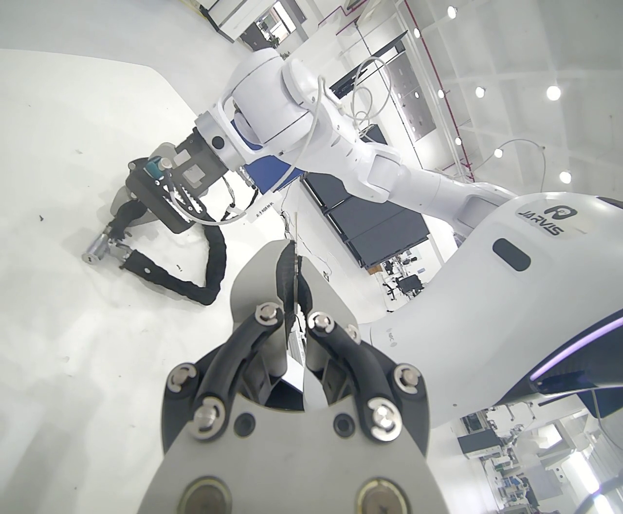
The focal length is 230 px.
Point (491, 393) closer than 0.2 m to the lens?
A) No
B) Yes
A

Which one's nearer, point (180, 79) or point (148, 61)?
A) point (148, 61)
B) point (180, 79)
A

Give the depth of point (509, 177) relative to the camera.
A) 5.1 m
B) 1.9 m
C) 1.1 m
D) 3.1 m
A

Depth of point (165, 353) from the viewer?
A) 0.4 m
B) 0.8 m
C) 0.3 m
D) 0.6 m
C

